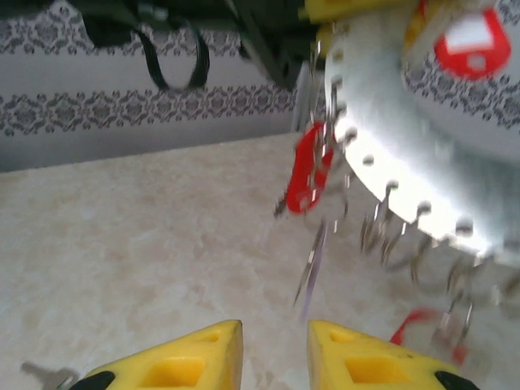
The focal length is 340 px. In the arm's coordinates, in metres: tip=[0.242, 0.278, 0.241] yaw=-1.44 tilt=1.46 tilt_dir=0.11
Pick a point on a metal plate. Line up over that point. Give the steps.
Metal plate: pixel (493, 193)
Going straight down, the gripper lands: below the image
Offset right in the image ~ 0.053 m
Offset up in the image ~ 0.016 m
Image right, in the arm's axes = (cos(yaw), sin(yaw)) = (cos(-1.44), sin(-1.44)) = (0.130, -0.991)
Image up, in the arm's axes = (-sin(yaw), cos(yaw)) = (0.991, 0.130)
Move = offset right * image right + offset up * image up = 0.053 * (0.130, -0.991) + 0.016 * (0.991, 0.130) = (0.023, -0.050) m
Target = tip + move = (0.242, 0.278) + (0.023, -0.050) = (0.265, 0.228) m
Length of the move = sqrt(0.023**2 + (-0.050)**2) = 0.055 m
Lined up already (within 0.02 m)? 0.055 >= 0.02, so no
